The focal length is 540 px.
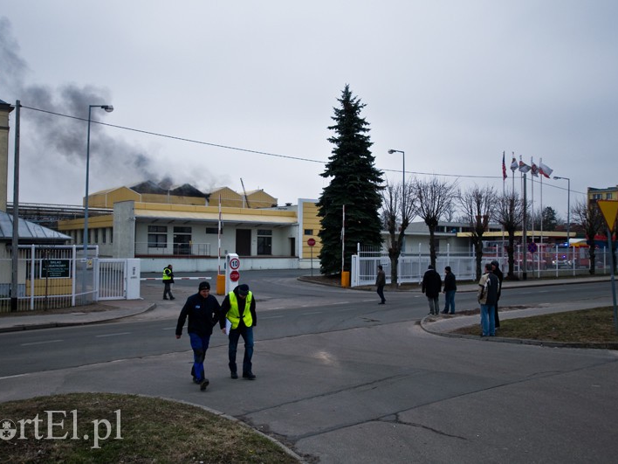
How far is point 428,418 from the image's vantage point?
668 cm

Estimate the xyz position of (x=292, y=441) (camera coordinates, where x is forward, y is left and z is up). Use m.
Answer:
(5.94, 0.18, -2.29)

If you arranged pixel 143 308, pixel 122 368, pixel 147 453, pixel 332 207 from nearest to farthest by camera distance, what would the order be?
1. pixel 147 453
2. pixel 122 368
3. pixel 143 308
4. pixel 332 207

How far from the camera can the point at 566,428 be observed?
20.4 feet

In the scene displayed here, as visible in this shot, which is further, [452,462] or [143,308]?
[143,308]

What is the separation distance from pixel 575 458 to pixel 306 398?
141 inches

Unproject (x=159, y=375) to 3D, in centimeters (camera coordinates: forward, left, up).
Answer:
(938, 260, -249)

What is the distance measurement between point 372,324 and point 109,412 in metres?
11.5

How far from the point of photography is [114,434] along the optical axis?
17.5 ft

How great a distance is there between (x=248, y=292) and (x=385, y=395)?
9.04 feet

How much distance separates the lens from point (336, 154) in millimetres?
39377

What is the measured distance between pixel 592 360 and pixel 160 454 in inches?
335

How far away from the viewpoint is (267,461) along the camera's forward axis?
5.05 m

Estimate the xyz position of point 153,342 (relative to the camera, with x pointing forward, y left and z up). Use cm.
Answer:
(1364, 394, -278)

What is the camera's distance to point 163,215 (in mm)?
47507

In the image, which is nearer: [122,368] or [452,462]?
[452,462]

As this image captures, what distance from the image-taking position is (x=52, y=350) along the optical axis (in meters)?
12.4

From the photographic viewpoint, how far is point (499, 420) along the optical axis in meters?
6.54

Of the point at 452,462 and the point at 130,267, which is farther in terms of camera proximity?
the point at 130,267

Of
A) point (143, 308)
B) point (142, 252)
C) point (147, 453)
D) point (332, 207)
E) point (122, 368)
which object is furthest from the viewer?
point (142, 252)

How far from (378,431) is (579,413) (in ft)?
8.56

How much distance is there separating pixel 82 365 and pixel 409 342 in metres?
7.26

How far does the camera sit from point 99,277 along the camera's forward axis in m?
24.2
